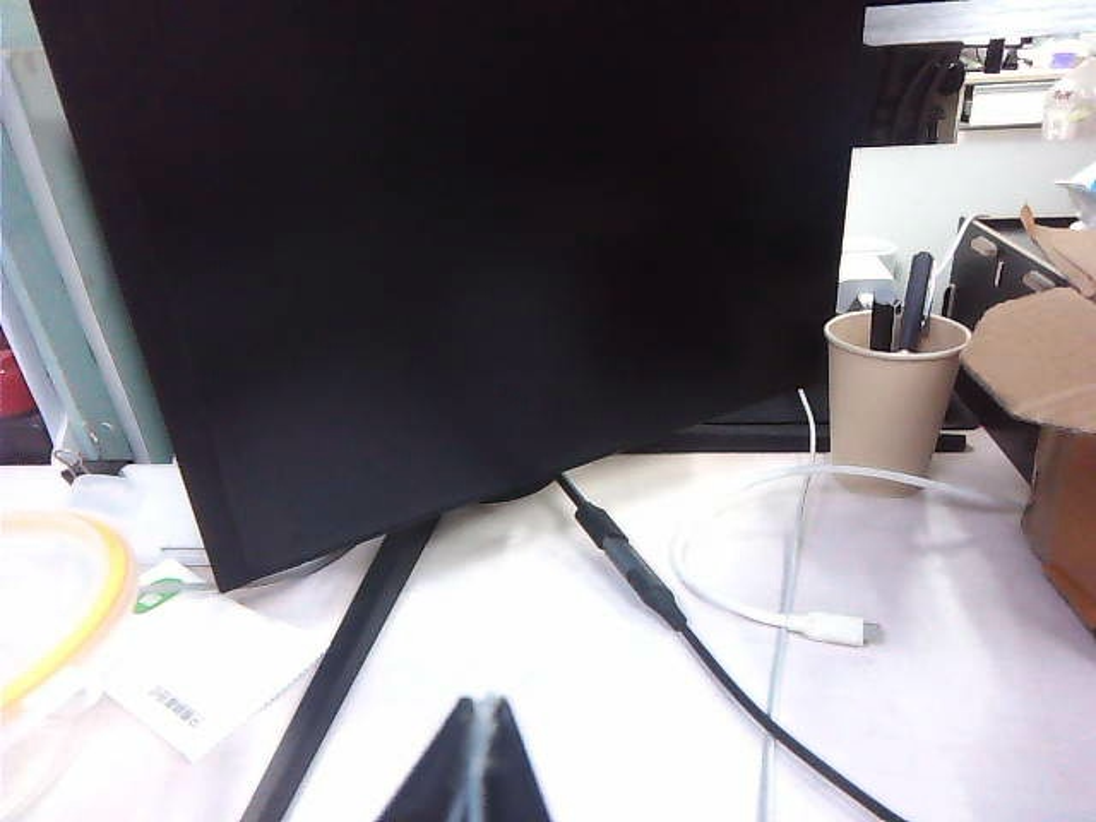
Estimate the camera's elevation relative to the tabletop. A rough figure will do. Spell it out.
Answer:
twenty-five centimetres
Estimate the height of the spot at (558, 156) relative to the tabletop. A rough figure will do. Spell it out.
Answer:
twenty centimetres
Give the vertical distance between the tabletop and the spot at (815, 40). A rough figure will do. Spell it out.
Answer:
twenty-four centimetres
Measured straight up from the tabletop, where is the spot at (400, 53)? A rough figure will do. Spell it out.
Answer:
twenty-five centimetres
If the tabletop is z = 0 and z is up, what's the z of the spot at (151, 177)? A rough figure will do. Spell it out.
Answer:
twenty-one centimetres
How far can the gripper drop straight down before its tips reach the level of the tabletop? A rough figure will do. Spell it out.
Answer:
seventeen centimetres
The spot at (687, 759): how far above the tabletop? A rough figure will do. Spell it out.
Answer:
zero centimetres
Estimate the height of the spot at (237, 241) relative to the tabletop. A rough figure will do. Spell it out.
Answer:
nineteen centimetres
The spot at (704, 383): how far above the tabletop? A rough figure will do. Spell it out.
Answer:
seven centimetres
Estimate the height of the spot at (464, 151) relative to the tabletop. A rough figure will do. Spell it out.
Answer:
twenty-one centimetres
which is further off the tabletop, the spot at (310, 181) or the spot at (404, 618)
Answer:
the spot at (310, 181)
